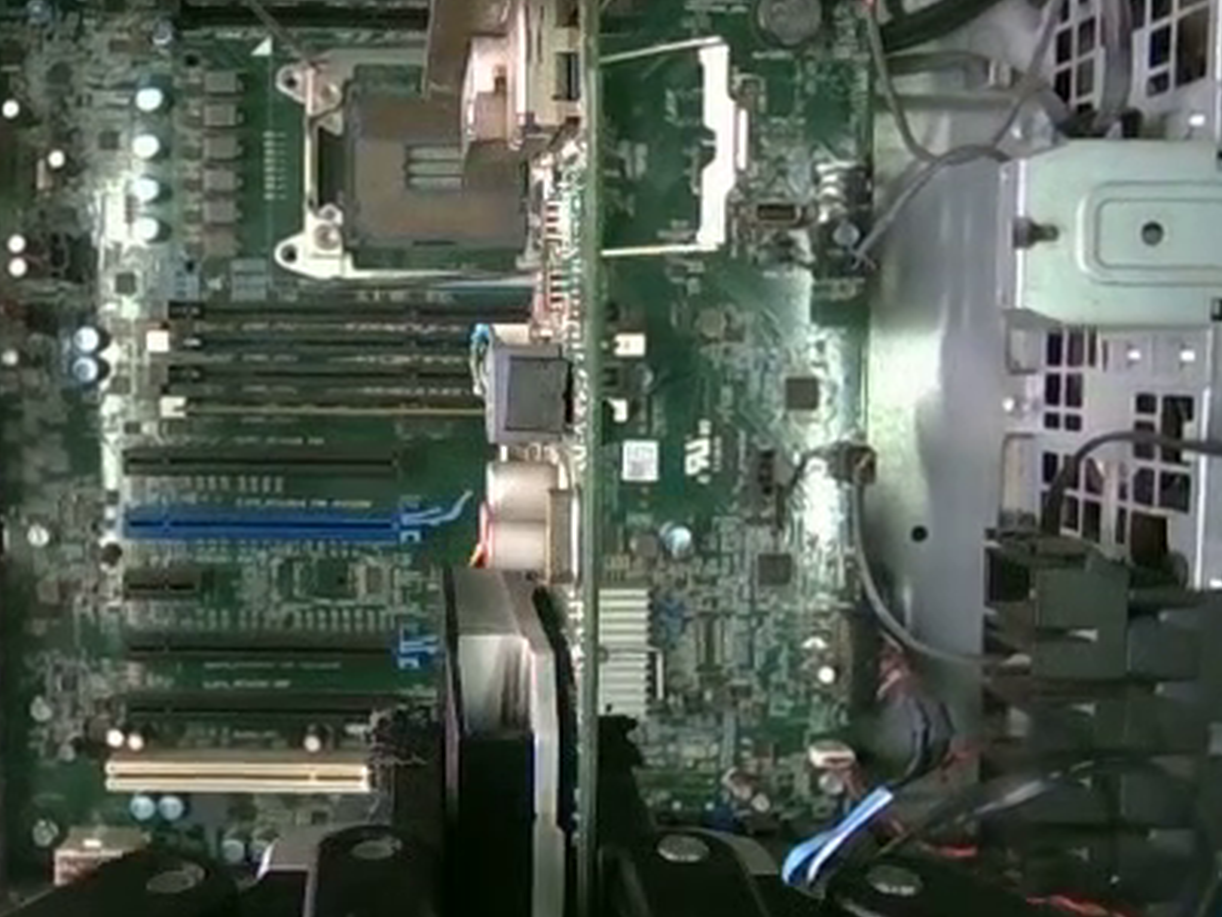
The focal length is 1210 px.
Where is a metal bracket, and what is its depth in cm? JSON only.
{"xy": [1134, 236], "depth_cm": 31.5}
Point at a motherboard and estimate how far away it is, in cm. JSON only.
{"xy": [245, 319], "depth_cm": 39.0}
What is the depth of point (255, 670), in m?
0.398
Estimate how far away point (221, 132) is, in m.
0.389
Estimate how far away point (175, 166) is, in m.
0.389
